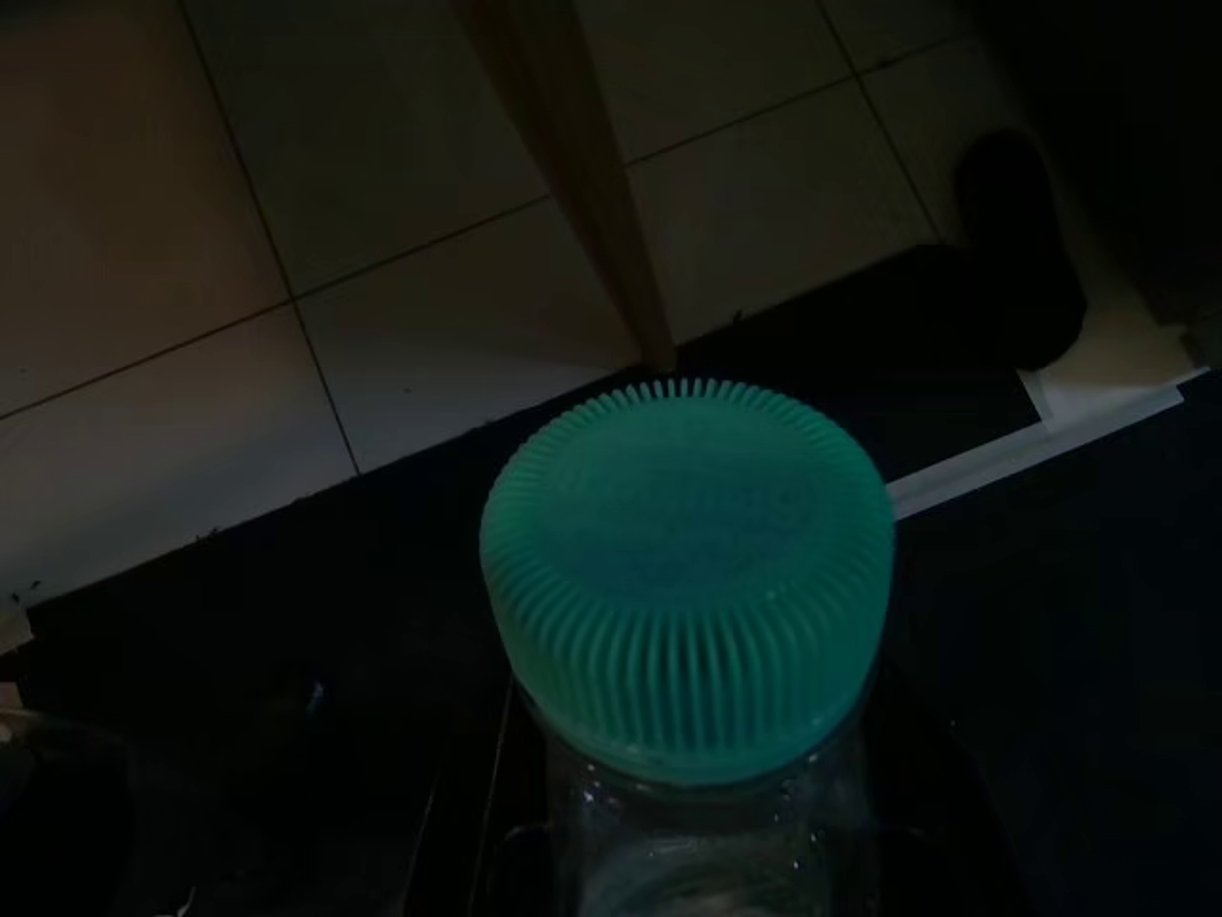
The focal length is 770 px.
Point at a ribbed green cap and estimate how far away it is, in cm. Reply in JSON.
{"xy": [688, 575], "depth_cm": 6.2}
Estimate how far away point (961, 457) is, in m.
0.62
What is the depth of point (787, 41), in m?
0.68
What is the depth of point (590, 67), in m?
0.31
